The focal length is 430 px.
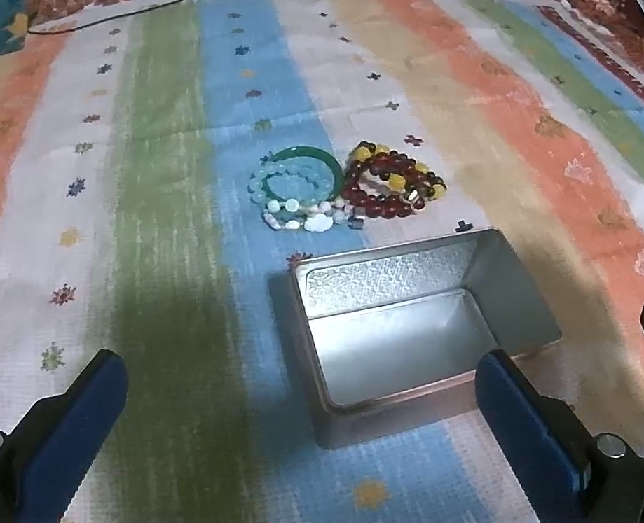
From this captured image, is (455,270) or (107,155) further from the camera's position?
(107,155)

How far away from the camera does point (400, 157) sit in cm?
38.7

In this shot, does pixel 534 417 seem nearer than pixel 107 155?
Yes

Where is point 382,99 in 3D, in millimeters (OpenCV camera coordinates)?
(69, -179, 453)

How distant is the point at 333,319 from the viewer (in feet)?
0.961

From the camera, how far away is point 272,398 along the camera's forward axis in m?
0.255

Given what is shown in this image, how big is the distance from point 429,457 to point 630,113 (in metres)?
0.618

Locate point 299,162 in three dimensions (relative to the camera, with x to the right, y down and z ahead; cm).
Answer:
(-2.0, -9.1, 38.8)

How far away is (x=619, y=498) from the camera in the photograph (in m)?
0.052

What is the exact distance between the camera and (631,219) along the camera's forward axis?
0.379 meters

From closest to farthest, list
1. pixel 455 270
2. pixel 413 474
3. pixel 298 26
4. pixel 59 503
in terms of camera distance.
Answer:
pixel 59 503 → pixel 413 474 → pixel 455 270 → pixel 298 26

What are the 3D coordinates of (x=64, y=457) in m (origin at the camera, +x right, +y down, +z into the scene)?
(-0.053, 0.042, 0.071)

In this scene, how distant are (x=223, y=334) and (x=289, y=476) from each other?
0.104 meters

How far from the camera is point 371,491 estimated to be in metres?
0.221

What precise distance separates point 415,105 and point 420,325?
0.888 ft

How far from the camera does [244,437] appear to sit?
237mm

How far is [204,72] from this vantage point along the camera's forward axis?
47.5cm

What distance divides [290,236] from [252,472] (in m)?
0.182

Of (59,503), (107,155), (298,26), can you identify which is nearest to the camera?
(59,503)

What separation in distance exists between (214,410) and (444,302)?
176mm

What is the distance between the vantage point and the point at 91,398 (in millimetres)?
87

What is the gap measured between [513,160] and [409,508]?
1.144ft

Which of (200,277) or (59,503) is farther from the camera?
(200,277)
